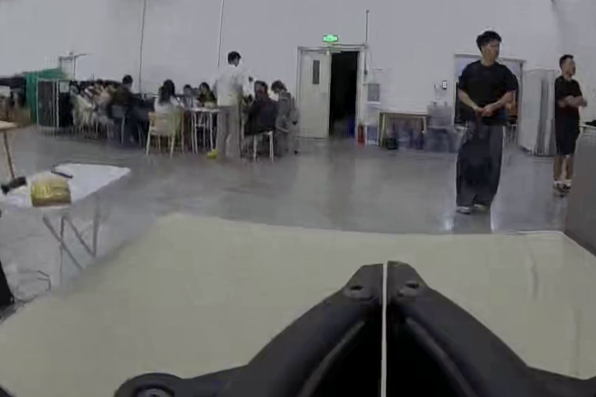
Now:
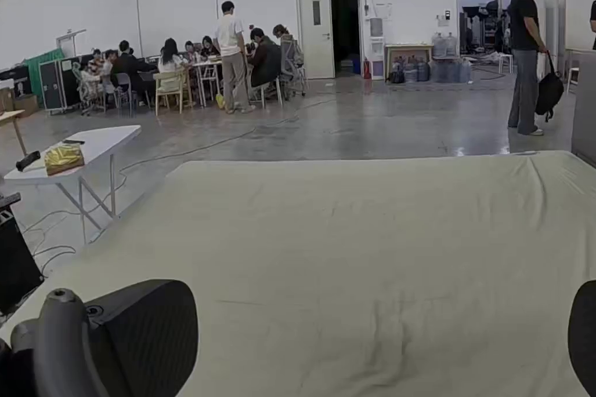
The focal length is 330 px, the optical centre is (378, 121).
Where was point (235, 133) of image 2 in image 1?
[225, 184]
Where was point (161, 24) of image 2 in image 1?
[161, 63]
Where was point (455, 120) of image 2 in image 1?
[446, 192]
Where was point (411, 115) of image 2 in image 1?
[402, 184]
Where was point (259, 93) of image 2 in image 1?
[251, 146]
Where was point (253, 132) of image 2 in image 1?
[242, 185]
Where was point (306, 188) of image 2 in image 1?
[295, 257]
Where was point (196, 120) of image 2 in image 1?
[185, 164]
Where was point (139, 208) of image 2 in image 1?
[122, 254]
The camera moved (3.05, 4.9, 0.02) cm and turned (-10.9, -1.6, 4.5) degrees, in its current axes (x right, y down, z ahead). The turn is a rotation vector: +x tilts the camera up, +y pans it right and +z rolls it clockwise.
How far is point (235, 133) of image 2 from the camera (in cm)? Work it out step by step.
Match in image 1: (225, 184)
Lens distortion: too large to triangulate
Depth by eye ≈ 370.3 cm
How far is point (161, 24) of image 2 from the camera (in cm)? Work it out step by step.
Match in image 1: (161, 63)
Lens distortion: too large to triangulate
Depth by eye ≈ 677.0 cm
